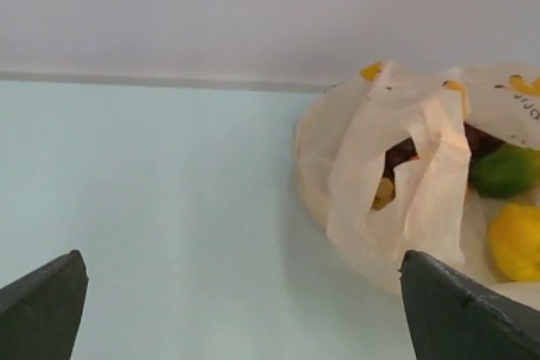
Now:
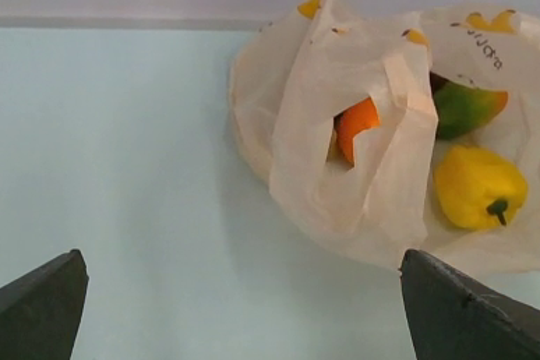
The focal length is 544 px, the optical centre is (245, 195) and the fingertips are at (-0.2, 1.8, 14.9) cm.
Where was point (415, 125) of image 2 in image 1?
[449, 158]
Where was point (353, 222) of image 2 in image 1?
[395, 246]
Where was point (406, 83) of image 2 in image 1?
[441, 121]
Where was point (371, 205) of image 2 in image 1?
[411, 229]
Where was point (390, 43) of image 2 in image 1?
[430, 91]
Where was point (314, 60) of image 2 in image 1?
[366, 110]
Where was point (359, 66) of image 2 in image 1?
[401, 109]
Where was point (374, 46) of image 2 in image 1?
[417, 95]
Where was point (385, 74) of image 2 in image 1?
[423, 114]
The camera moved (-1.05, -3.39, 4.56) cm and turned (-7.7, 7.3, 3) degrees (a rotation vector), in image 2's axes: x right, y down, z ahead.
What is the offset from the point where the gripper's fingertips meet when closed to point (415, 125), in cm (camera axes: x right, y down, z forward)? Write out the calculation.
In image 1: (449, 158)
Lens distortion: small
With the camera's turn undone = (449, 158) rotated by (7.7, -7.3, -3) degrees = (372, 78)
Shift in y = 78 - 125 = -47 px
Pixels from centre = 78 - 195 = -117 px
Depth = (focal length × move down - pixels from centre × move ahead) / shift = (544 × (-3.39) - (-117) × 4.56) / (-47) = (-1844.16 - (-533.52)) / (-47) = -1310.64 / (-47) = 27.9 cm
Right of the camera = (x - centre x) × depth / focal length = (415 - 245) × 27.9 / 544 = 8.7 cm
Down from the camera = (y - centre y) × depth / focal length = (125 - 195) × 27.9 / 544 = -3.6 cm
From the fingertips = (right, down, depth) - fingertips = (8.7, -3.6, 27.9) - (-0.2, 1.8, 14.9) = (8.9, -5.4, 13.0) cm
Would closing now pinch that exact spot? no
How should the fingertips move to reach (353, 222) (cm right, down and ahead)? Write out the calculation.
In image 1: (395, 246)
Lens distortion: small
With the camera's turn undone = (395, 246) rotated by (7.7, -7.3, -3) degrees = (323, 166)
Shift in y = 166 - 222 = -56 px
Pixels from centre = 166 - 195 = -29 px
Depth = (focal length × move down - pixels from centre × move ahead) / shift = (544 × (-3.39) - (-29) × 4.56) / (-56) = (-1844.16 - (-132.24)) / (-56) = -1711.92 / (-56) = 30.6 cm
Right of the camera = (x - centre x) × depth / focal length = (353 - 245) × 30.6 / 544 = 6.1 cm
Down from the camera = (y - centre y) × depth / focal length = (222 - 195) × 30.6 / 544 = 1.5 cm
From the fingertips = (right, down, depth) - fingertips = (6.1, 1.5, 30.6) - (-0.2, 1.8, 14.9) = (6.3, -0.3, 15.7) cm
Would closing now pinch that exact spot? no
